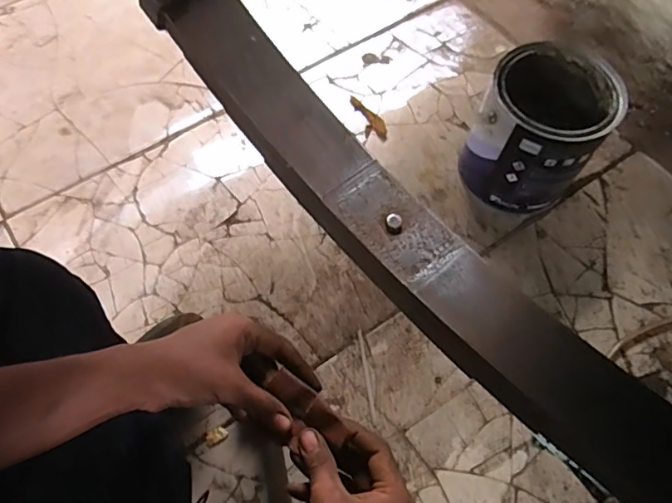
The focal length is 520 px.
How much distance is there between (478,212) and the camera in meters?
0.702

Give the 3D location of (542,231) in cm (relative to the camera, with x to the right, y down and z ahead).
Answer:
(26.6, -2.4, 69.2)

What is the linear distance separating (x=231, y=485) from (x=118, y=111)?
21.55 inches

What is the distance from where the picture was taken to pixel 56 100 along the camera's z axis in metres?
0.761

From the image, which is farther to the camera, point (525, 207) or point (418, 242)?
point (525, 207)

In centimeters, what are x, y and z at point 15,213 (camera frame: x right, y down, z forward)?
(-42.7, -5.0, 67.5)

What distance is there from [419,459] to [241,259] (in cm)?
32.4

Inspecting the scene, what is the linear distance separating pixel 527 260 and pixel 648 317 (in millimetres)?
152

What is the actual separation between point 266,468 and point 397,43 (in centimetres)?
66.5

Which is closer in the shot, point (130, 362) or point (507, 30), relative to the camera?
point (130, 362)

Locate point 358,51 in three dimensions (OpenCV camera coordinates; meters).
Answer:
(0.034, -0.317, 0.847)

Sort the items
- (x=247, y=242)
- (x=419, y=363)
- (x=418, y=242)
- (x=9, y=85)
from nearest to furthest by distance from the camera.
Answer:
(x=418, y=242) → (x=419, y=363) → (x=247, y=242) → (x=9, y=85)

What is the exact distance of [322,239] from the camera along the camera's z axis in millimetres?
688

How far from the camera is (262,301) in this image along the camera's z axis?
644 millimetres

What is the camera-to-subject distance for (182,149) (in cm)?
73.9

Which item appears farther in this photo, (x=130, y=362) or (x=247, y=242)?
(x=247, y=242)

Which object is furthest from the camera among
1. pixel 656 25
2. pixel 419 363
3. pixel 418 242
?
pixel 656 25

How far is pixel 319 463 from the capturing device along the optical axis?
0.385 meters

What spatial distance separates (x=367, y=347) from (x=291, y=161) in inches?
11.17

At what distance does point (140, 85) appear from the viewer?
0.784 m

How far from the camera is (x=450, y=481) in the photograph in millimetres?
556

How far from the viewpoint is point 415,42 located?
2.792 feet

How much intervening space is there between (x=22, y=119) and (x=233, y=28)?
1.553 feet
